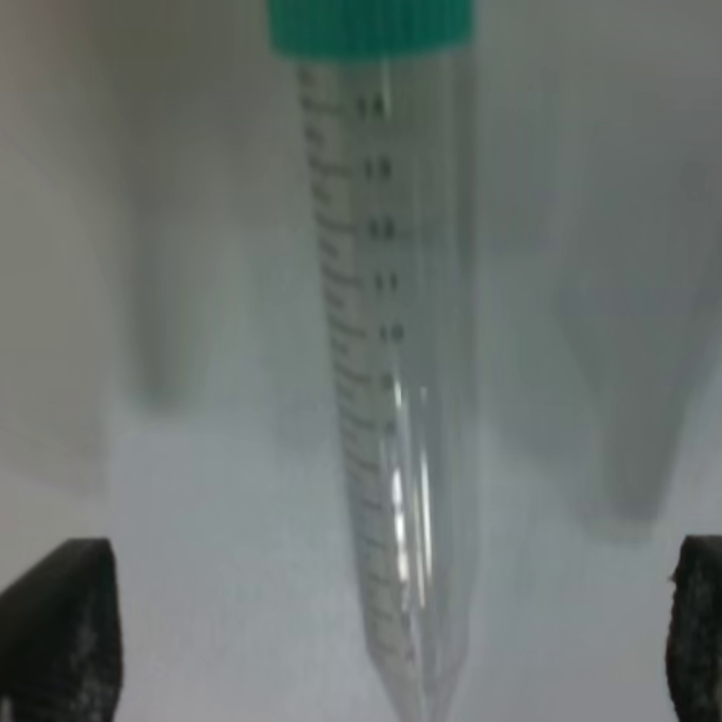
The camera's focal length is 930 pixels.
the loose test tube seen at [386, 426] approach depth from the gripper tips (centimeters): 2
